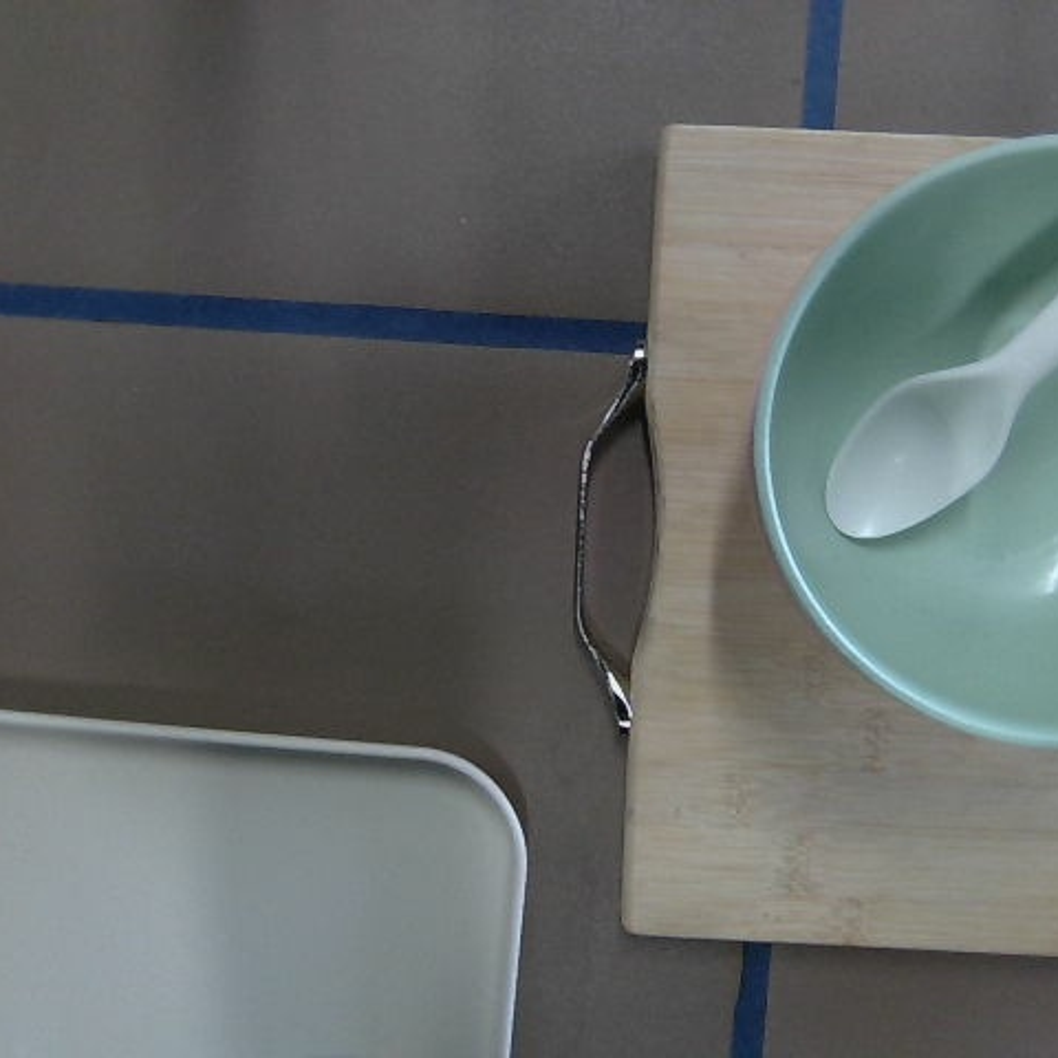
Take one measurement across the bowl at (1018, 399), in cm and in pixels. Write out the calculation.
True span: about 13.4 cm
Endpoints: (1018, 142), (1018, 741)
Span in the image = 741 - 142 = 599 px
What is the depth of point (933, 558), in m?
0.278
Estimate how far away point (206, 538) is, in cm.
31.8
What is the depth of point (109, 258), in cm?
31.3
